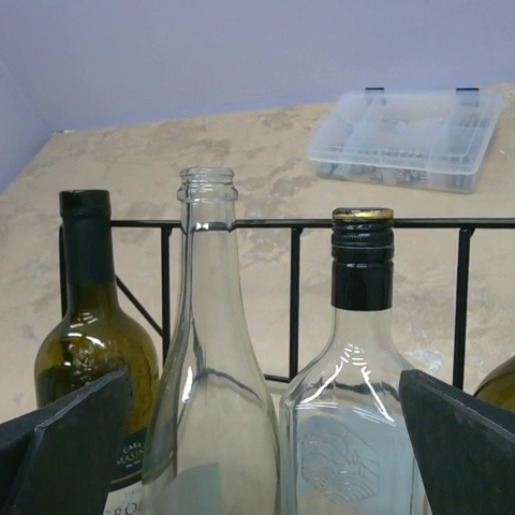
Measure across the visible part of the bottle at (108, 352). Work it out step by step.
Physical span ≈ 7.0 cm
Edge pixels: (42, 343), (156, 359)
Span in the image = sqrt((156 - 42)^2 + (359 - 343)^2) = 115 px
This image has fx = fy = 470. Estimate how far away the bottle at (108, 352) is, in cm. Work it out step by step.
Depth = focal length * physical span / span in the image = 470 * 7.0 / 115 = 28.6 cm
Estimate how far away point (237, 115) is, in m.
0.77
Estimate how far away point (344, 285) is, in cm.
21.6
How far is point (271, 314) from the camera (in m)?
0.48
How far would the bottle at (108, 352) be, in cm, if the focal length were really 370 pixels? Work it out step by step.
Depth = focal length * physical span / span in the image = 370 * 7.0 / 115 = 22.5 cm
